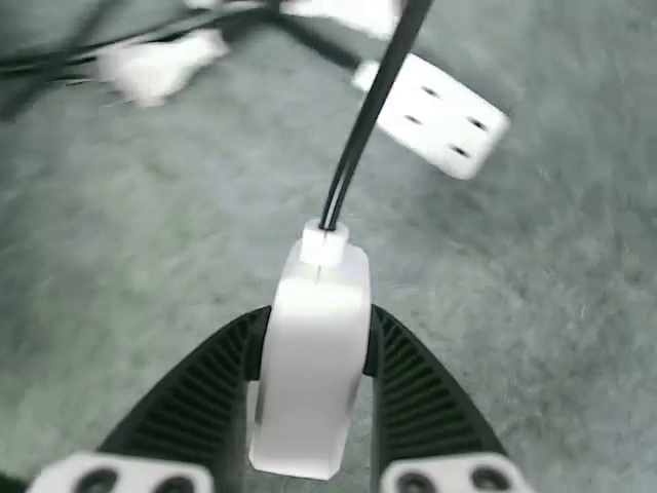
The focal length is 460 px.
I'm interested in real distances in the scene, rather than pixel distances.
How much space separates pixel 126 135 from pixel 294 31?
8.1cm

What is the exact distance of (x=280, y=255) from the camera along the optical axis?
21.2 centimetres

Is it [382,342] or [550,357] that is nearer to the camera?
[382,342]

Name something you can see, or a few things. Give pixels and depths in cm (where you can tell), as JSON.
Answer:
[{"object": "black twin cord", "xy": [362, 134]}, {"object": "corded white block", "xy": [313, 348], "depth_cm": 11.3}, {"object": "slotted outlet socket", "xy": [436, 114], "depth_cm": 19.4}, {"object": "bench", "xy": [534, 307], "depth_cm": 22.4}]

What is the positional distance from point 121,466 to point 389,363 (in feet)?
0.195

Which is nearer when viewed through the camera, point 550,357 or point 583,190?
point 583,190

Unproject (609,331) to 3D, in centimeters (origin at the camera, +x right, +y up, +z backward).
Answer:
(13.3, -4.1, -22.9)

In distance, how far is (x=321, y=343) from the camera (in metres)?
0.113

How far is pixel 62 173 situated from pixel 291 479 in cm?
18.8

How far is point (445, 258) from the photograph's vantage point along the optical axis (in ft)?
0.705

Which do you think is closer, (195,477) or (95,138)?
(195,477)

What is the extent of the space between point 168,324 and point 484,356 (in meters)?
0.155

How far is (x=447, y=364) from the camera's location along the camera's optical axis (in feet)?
0.762

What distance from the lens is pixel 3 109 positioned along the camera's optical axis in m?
0.189

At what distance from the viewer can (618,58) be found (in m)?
0.191

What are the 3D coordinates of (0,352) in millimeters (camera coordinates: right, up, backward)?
(-163, -51, -222)

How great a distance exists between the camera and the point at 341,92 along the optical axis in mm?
191

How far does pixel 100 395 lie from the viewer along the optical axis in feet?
0.758
